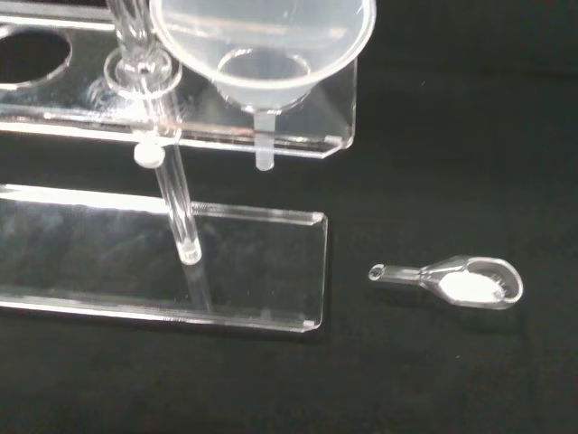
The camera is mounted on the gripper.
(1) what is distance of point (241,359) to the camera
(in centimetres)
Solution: 36.9 centimetres
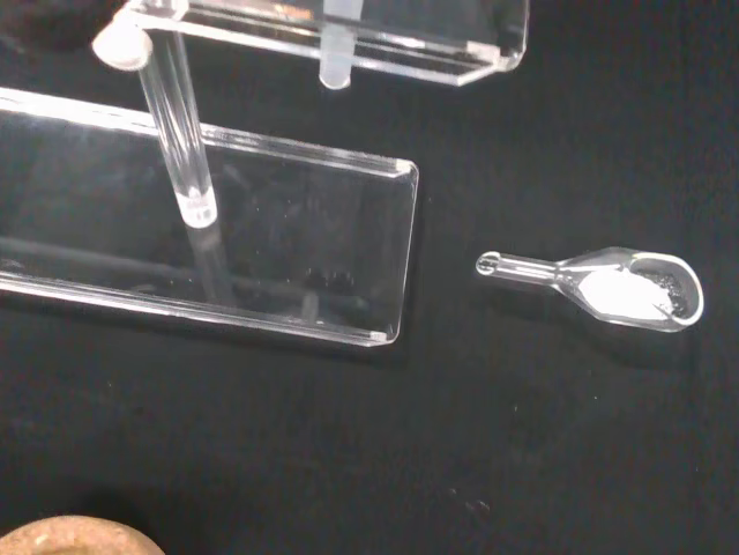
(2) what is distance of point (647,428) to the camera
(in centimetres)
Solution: 32.1 centimetres
